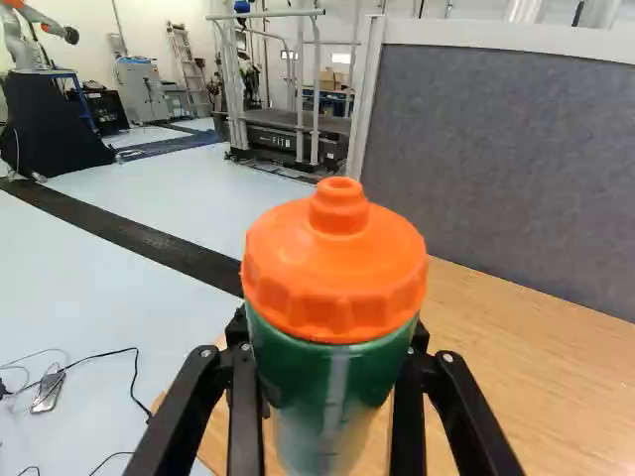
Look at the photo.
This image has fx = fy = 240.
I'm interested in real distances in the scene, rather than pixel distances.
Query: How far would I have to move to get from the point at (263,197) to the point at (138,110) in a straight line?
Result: Approximately 427 cm.
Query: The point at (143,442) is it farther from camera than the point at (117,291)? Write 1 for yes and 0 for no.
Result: 0
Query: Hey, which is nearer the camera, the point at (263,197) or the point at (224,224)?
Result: Pretty sure it's the point at (224,224).
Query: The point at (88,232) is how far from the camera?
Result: Looks like 184 cm.
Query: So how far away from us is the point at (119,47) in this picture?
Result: About 409 cm.
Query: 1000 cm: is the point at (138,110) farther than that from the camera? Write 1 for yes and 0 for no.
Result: 0
